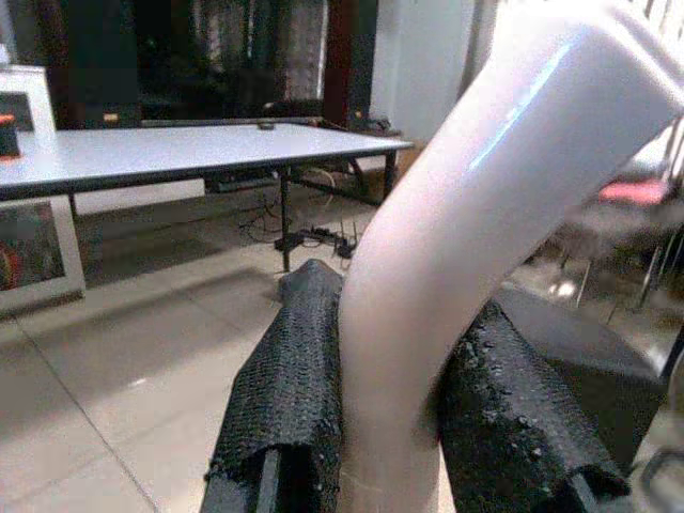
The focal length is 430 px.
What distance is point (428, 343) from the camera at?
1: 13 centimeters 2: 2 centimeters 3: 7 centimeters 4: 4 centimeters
3: 7 centimeters
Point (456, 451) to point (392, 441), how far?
1 centimeter
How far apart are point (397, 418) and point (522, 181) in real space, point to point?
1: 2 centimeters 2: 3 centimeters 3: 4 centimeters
3: 4 centimeters
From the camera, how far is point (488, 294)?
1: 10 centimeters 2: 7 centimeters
2: 7 centimeters
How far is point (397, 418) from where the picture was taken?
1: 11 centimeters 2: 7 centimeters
2: 7 centimeters
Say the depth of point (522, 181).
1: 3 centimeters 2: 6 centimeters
2: 6 centimeters
